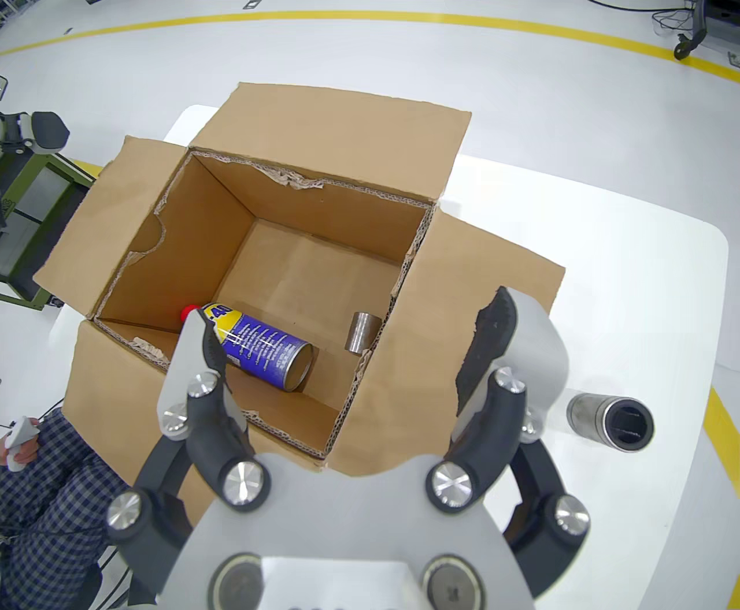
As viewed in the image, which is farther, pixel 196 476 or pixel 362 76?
pixel 362 76

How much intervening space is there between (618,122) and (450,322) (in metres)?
1.508

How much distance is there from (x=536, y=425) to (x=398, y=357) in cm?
14.2

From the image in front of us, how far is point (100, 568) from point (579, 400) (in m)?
1.013

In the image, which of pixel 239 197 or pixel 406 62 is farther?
pixel 406 62

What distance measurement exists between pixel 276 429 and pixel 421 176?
0.251 m

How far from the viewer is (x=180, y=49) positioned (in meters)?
1.785

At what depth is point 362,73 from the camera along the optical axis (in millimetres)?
1380

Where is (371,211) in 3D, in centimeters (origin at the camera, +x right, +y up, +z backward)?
(1.3, 8.8, -29.1)

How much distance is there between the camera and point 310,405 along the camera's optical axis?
0.332 metres

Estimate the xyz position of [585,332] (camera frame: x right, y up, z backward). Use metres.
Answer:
(0.284, -0.046, -0.327)

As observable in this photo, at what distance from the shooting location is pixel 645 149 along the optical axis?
987 mm

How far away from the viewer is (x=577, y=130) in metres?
1.067

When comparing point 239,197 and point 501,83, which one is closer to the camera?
point 239,197

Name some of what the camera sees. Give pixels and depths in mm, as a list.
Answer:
- larger metal sleeve (610, 413): 246 mm

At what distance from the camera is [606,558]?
26.2 centimetres

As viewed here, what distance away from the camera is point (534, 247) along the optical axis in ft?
1.199

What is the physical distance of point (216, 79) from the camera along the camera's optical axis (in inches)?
62.79
